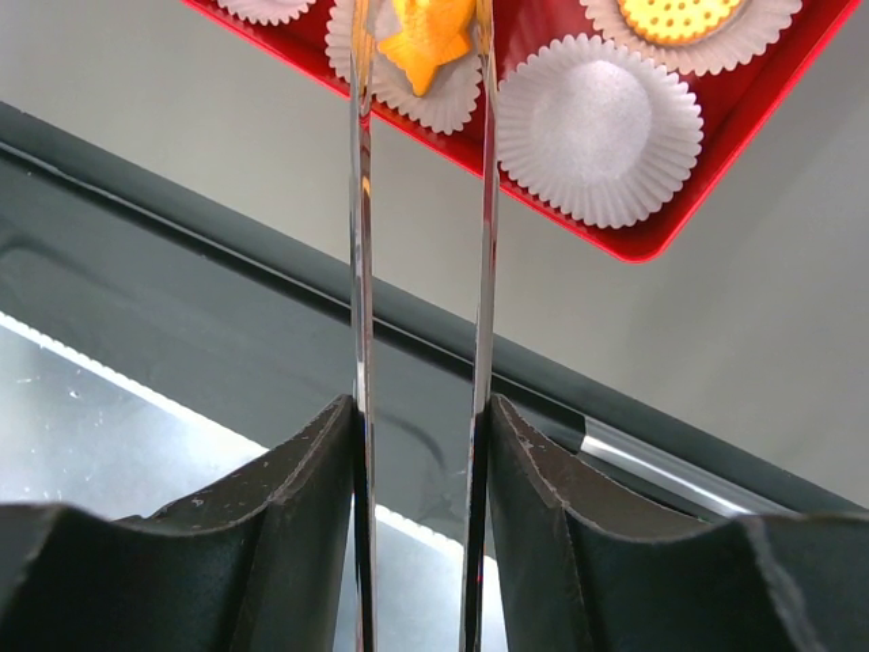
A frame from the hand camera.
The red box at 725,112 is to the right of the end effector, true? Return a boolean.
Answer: True
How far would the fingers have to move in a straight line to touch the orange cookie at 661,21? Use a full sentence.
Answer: The gap from the gripper tips to the orange cookie at 661,21 is around 17 cm.
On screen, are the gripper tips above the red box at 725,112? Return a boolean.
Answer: False.
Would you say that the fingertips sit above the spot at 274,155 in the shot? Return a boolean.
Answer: False.
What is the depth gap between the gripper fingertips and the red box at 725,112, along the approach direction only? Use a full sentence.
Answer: In the gripper's forward direction, the gap from the tips to the red box at 725,112 measures 12 cm.
